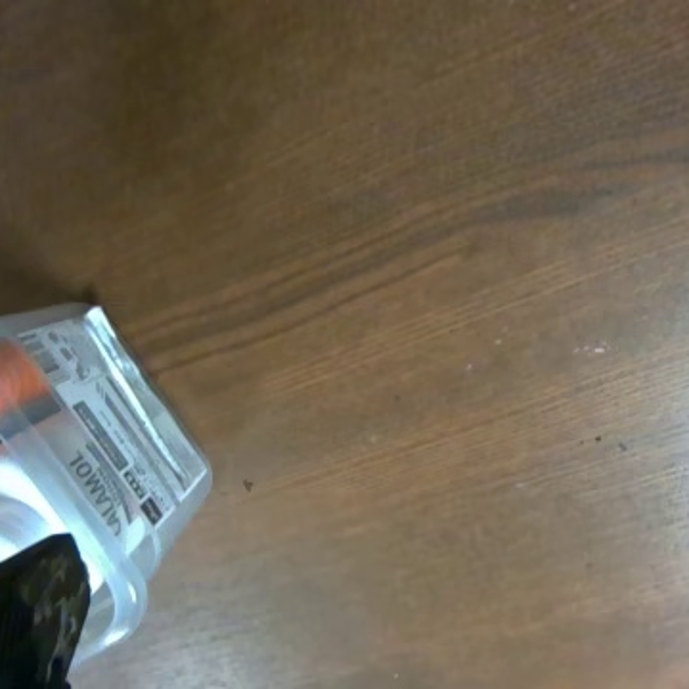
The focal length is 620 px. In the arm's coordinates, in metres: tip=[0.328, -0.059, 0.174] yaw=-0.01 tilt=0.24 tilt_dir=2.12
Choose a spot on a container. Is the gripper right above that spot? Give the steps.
Container: at (117, 439)
Where the gripper would land: (440, 330)
Offset right in the picture ≈ -0.126 m
Offset up in the picture ≈ -0.039 m
Picture right, in the arm's axes = (cos(yaw), sin(yaw)) = (cos(-0.01), sin(-0.01)) = (1.000, -0.010)
Picture up, in the arm's axes = (-sin(yaw), cos(yaw)) = (0.010, 1.000)
Move = offset right × picture right + offset up × picture up = -0.126 × (1.000, -0.010) + (-0.039) × (0.010, 1.000) = (-0.126, -0.038) m
New position = tip + move = (0.328, -0.059) + (-0.126, -0.038) = (0.202, -0.097) m
Distance to move = √((-0.126)² + (-0.038)²) = 0.132 m
Lined up (within 0.02 m)? 0.132 ≥ 0.02, so no
